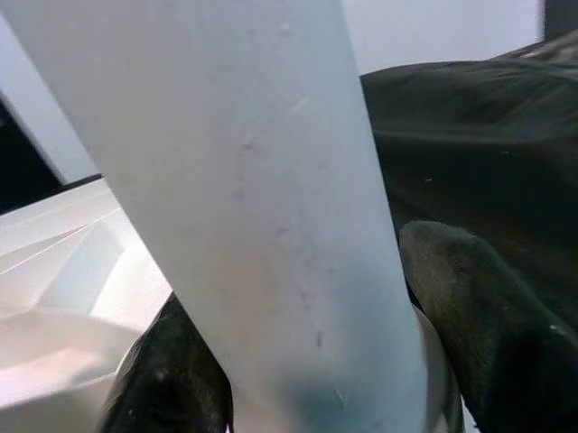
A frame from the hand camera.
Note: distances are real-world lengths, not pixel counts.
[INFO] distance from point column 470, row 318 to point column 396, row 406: 1.9cm
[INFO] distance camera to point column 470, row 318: 6.2cm
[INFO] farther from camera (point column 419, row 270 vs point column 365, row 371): point column 419, row 270
